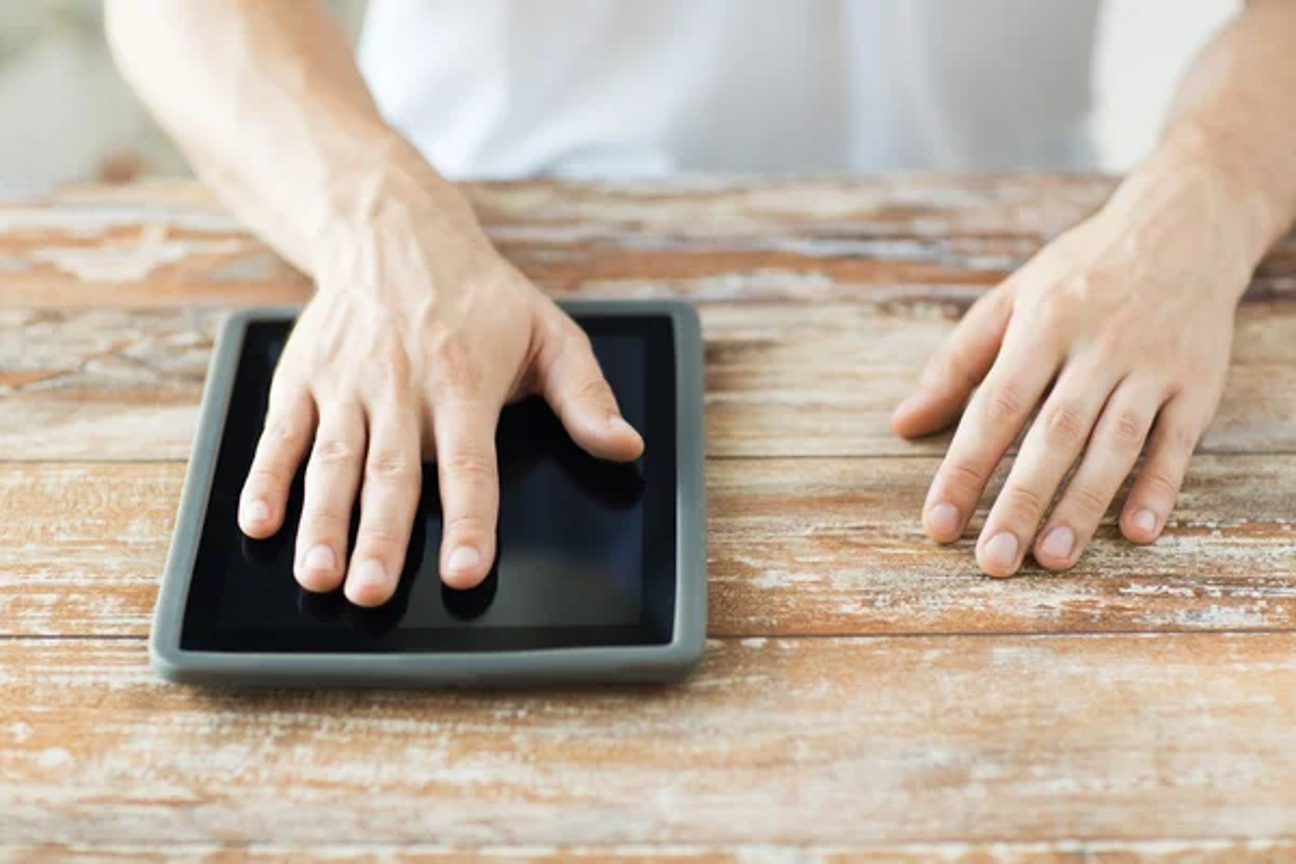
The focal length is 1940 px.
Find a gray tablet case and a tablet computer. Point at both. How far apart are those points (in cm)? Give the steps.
Gray tablet case: at (443, 664), depth ≈ 70.8 cm
Tablet computer: at (541, 579), depth ≈ 74.3 cm
Gap across the image ≈ 4.4 cm
Depth gap = 74.3 − 70.8 = 3.5 cm
Straight-line distance = √(gap across the image² + depth gap²) = √(4.4² + 3.5²) = 5.6 cm
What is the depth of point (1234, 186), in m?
0.905
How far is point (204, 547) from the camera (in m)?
0.757
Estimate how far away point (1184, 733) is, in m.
0.702
